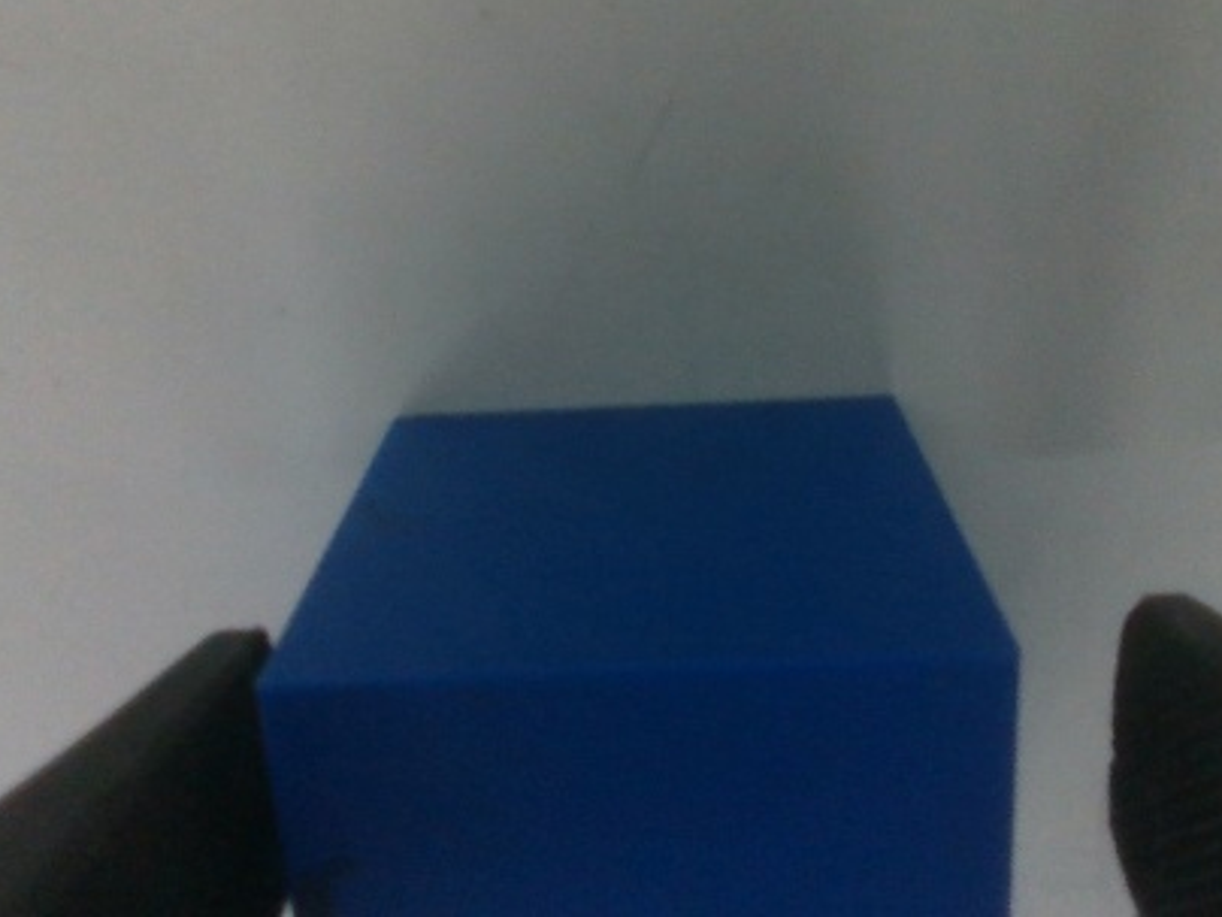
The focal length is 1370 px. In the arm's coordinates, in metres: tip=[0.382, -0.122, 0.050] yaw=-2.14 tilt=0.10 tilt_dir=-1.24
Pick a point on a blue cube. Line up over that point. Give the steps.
Blue cube: pixel (639, 685)
Spot straight below the gripper: (713, 730)
Offset right in the image ≈ -0.006 m
Offset up in the image ≈ 0.013 m
Image right, in the arm's axes = (cos(yaw), sin(yaw)) = (cos(-2.14), sin(-2.14)) = (-0.539, -0.842)
Image up, in the arm's axes = (-sin(yaw), cos(yaw)) = (0.842, -0.539)
Move = offset right · image right + offset up · image up = -0.006 · (-0.539, -0.842) + 0.013 · (0.842, -0.539) = (0.014, -0.002) m
Target = tip + move = (0.382, -0.122) + (0.014, -0.002) = (0.396, -0.124) m
Distance to move = √(0.014² + (-0.002)²) = 0.014 m
Already lined up (within 0.02 m)? 0.014 < 0.02, so yes
